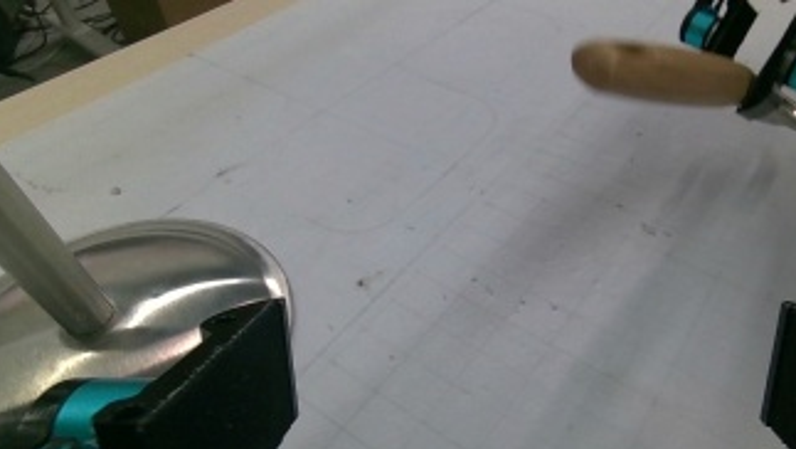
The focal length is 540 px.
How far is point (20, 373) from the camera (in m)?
0.206
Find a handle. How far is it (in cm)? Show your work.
Location: (654, 72)
Opposite edges: (657, 98), (665, 47)
Size in pixels = √((665 - 657)² + (98 - 47)²) = 52 px
Physical size ≈ 1.9 cm
Distance from the camera = focal length × physical size / size in pixels = 540 × 1.9 / 52 = 19.7 cm
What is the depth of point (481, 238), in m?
0.270
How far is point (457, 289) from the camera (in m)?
0.249
